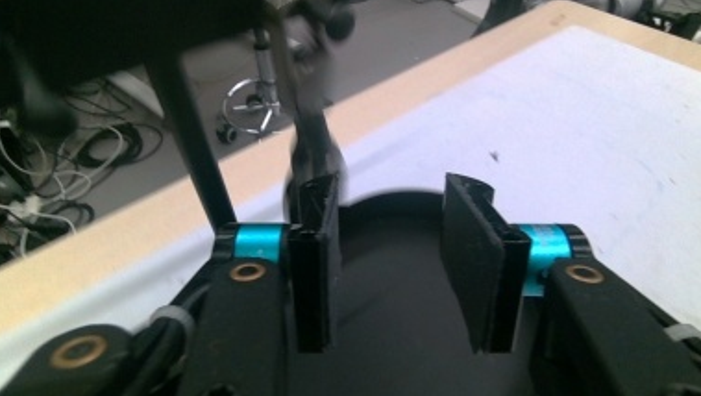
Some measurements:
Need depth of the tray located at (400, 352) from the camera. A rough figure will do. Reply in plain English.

It's 224 mm away.

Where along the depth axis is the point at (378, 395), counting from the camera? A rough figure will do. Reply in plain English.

I'd estimate 209 mm.

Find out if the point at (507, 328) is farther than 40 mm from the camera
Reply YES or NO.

YES

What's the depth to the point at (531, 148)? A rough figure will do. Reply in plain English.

343 mm from the camera.

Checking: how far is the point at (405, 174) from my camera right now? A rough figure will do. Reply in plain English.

The depth is 324 mm.

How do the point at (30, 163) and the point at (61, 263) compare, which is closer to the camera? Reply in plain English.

The nearer one is the point at (61, 263).

